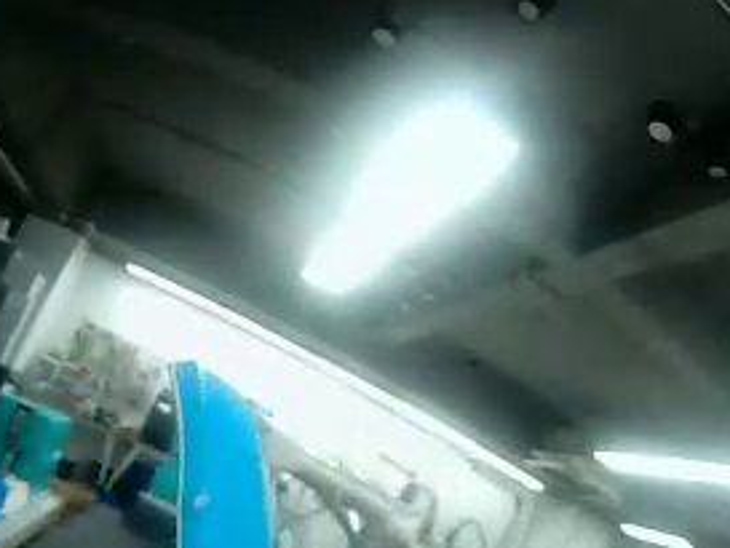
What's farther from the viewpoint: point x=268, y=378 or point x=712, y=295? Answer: Point x=268, y=378.
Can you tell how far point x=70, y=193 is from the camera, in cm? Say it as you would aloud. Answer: Five hundred eighteen centimetres.
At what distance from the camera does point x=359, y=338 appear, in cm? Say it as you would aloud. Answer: Five hundred thirty centimetres.
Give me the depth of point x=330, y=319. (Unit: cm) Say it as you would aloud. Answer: Five hundred thirty-four centimetres.
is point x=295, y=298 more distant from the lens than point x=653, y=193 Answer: Yes.
